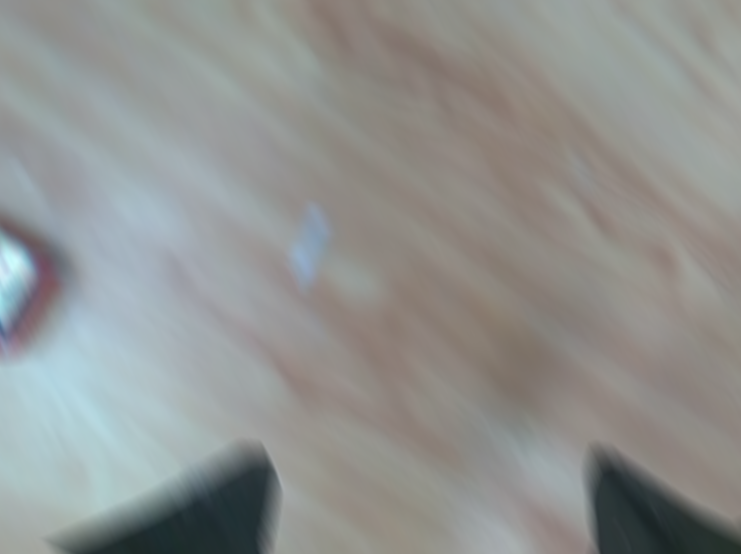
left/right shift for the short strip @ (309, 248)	Left by 5 centimeters
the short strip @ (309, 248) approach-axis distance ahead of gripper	12 centimeters
